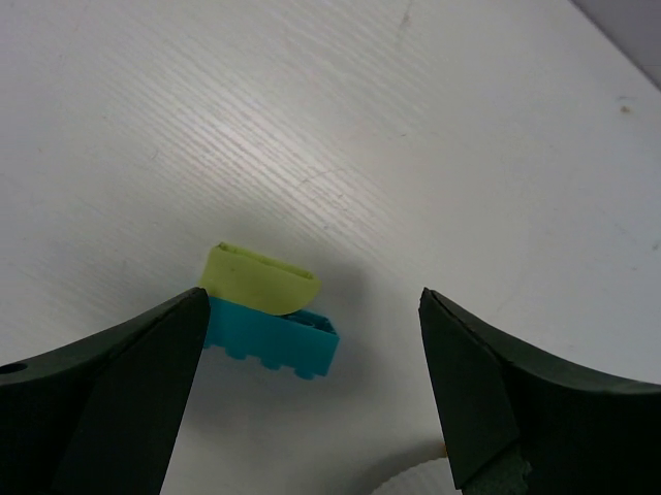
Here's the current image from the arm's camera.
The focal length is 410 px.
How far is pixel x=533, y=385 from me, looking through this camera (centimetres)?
6.9 cm
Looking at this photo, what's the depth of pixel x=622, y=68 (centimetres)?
22.0 cm
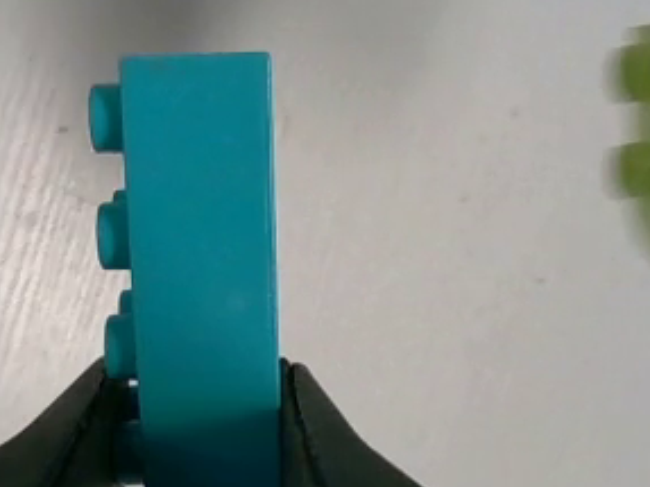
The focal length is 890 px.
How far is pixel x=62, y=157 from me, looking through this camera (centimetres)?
27.9 cm
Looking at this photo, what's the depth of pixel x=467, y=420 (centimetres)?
36.9 cm
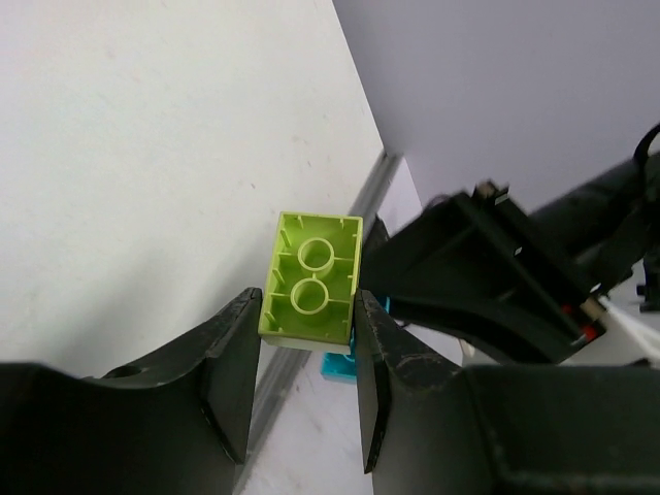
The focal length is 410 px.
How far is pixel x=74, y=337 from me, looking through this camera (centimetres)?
25.5 cm
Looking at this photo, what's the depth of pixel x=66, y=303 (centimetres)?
25.3 cm
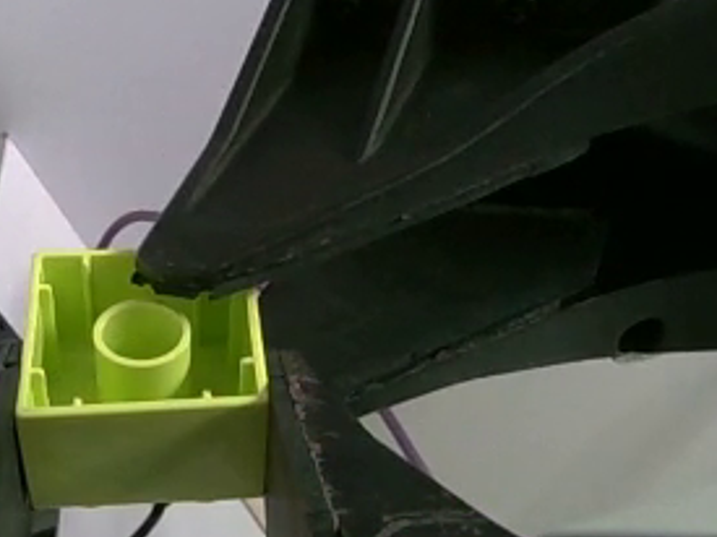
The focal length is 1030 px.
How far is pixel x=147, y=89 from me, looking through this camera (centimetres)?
75.2 cm
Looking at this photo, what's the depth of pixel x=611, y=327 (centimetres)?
18.6 cm
